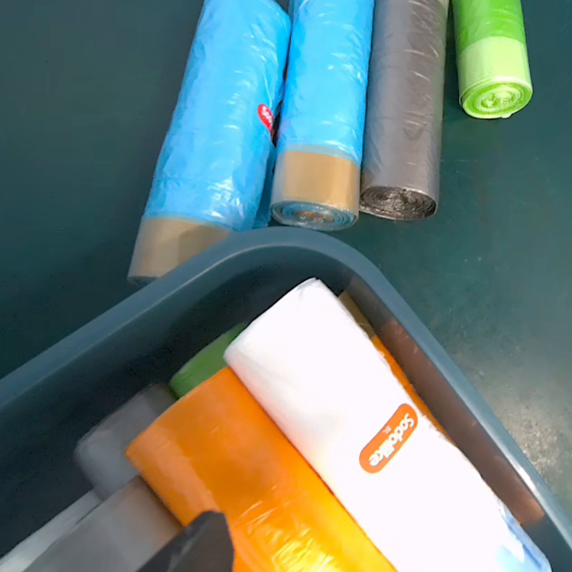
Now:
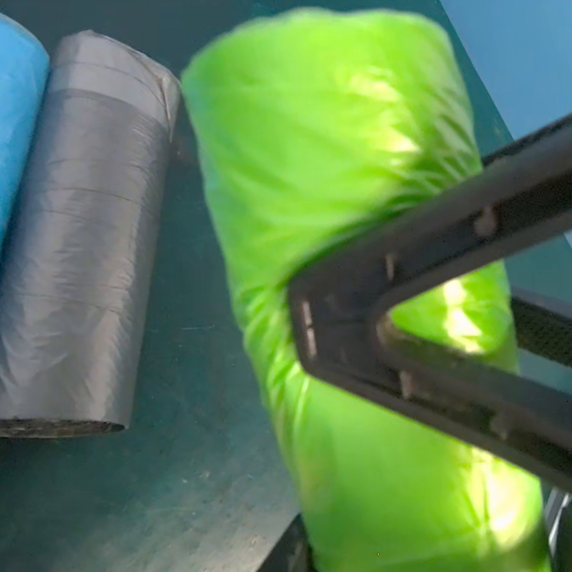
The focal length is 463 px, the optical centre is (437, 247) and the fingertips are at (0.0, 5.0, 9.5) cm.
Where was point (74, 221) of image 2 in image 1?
[402, 73]
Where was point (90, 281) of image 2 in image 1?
[412, 111]
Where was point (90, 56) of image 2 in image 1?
out of view
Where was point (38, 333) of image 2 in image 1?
[392, 139]
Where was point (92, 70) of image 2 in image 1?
out of view
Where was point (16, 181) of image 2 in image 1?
[369, 50]
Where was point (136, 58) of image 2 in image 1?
out of view
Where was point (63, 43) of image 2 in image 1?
out of view
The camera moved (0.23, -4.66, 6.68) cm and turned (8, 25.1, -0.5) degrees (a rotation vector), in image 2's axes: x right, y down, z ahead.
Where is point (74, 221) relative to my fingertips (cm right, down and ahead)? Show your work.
In image 1: (402, 73)
Lens distortion: small
Without the rotation = (402, 73) rotated by (-8, -25.1, 0.5) degrees = (184, 125)
Parallax in x = 184 − 74 = 110 px
Pixels from centre = 184 − 437 = -253 px
Depth = (focal length × move right − pixels from centre × move ahead) ÷ parallax = (463 × 0.23 − (-253) × 6.68) ÷ 110 = (106.49 − (-1690.04)) ÷ 110 = 1796.53 ÷ 110 = 16.3 cm
Right of the camera = (x − centre x) × depth ÷ focal length = (74 − 437) × 16.3 ÷ 463 = -12.8 cm
Down from the camera = (y − centre y) × depth ÷ focal length = (221 − 247) × 16.3 ÷ 463 = -0.9 cm
From the fingertips = (right, down, depth) − fingertips = (-12.8, -0.9, 16.3) − (0.0, 5.0, 9.5) = (-12.8, -5.9, 6.8) cm
Would closing now pinch that exact spot? no
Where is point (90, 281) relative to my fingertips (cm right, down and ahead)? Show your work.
In image 1: (412, 111)
Lens distortion: small, but non-square pixels can throw off triangulation
Estimated depth ≈ 16.4 cm
Right of the camera = (x − centre x) × depth ÷ focal length = (90 − 437) × 16.4 ÷ 463 = -12.3 cm
Down from the camera = (y − centre y) × depth ÷ focal length = (281 − 247) × 16.4 ÷ 463 = 1.2 cm
From the fingertips = (right, down, depth) − fingertips = (-12.3, 1.2, 16.4) − (0.0, 5.0, 9.5) = (-12.3, -3.8, 6.9) cm
Would closing now pinch that exact spot? no
